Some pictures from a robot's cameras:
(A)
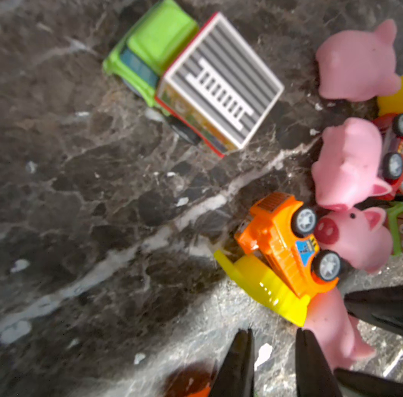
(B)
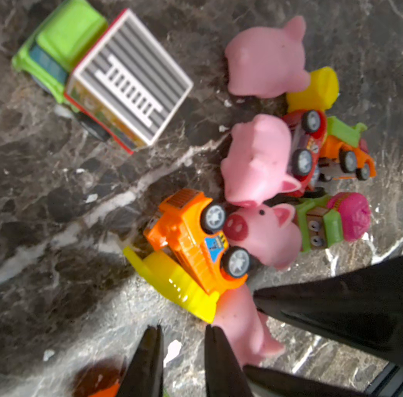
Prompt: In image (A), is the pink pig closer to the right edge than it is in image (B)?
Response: Yes

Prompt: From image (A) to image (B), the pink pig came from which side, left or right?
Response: Right

